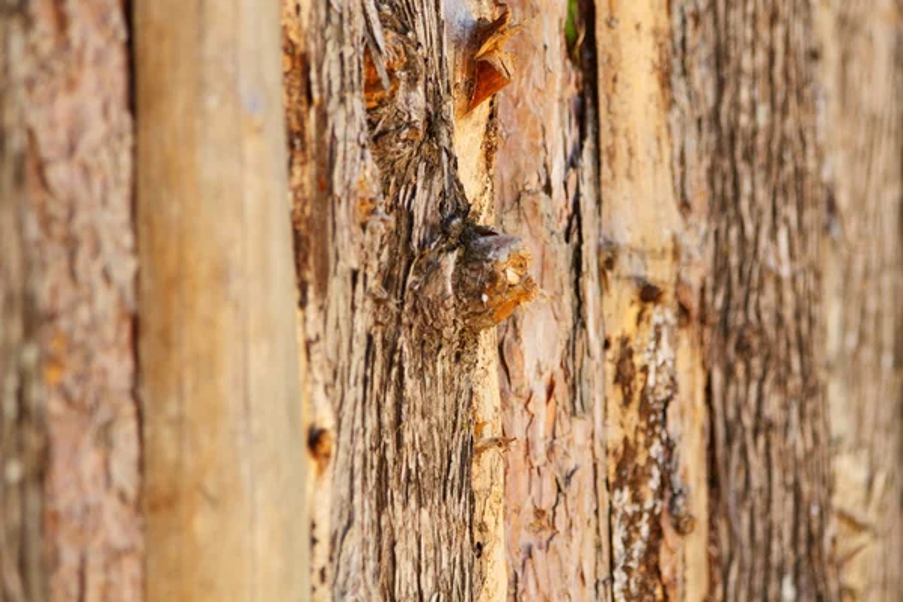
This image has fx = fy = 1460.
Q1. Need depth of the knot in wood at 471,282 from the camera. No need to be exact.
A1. Roughly 65cm.

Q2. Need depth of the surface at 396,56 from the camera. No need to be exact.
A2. Roughly 63cm.

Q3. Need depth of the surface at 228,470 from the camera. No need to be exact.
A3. Roughly 52cm.

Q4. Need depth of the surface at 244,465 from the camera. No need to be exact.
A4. Roughly 53cm.

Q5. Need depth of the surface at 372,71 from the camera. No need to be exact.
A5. Roughly 61cm.

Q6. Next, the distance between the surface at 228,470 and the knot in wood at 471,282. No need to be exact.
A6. My estimate is 17cm.

